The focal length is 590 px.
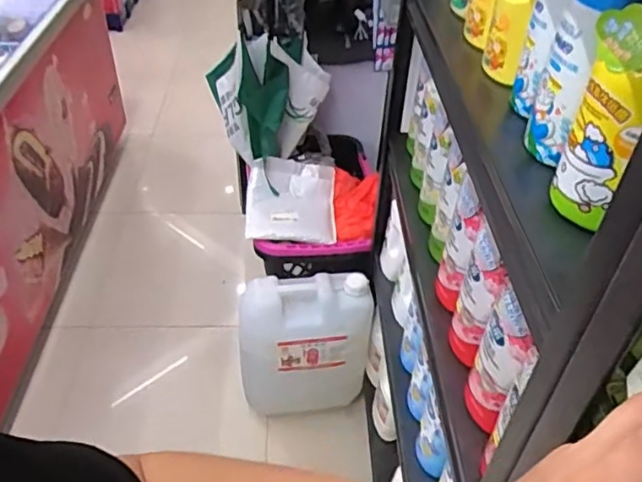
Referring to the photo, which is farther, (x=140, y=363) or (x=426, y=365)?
(x=140, y=363)

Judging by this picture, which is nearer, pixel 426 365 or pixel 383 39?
pixel 426 365

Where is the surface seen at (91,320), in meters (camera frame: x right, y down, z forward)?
(-0.829, 0.286, 2.159)

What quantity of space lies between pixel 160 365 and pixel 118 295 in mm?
305

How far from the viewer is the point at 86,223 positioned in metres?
2.478

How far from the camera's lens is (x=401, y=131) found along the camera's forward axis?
1.353m

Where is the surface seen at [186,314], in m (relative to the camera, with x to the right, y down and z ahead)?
(-0.496, 0.269, 2.194)

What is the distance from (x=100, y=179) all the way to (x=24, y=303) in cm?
87.3

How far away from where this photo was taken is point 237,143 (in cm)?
193.9

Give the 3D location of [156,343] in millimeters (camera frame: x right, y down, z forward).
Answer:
(-605, 378, 2194)

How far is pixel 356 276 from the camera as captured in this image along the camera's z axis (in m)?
1.626

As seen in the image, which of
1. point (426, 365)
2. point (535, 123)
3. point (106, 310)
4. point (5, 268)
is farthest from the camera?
point (106, 310)

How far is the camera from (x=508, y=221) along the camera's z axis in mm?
685

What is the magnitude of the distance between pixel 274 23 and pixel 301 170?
1.856ft

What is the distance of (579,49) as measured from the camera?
573 mm

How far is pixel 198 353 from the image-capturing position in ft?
7.162

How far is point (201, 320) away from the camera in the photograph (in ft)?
7.099

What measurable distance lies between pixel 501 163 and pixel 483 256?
0.391 ft

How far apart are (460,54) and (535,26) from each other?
27.7 centimetres

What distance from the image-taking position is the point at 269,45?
172.9 cm

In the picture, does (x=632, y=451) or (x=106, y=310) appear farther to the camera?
(x=106, y=310)

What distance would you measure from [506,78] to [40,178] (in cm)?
174.7

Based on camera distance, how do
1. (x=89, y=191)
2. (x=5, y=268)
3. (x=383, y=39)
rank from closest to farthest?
(x=383, y=39), (x=5, y=268), (x=89, y=191)
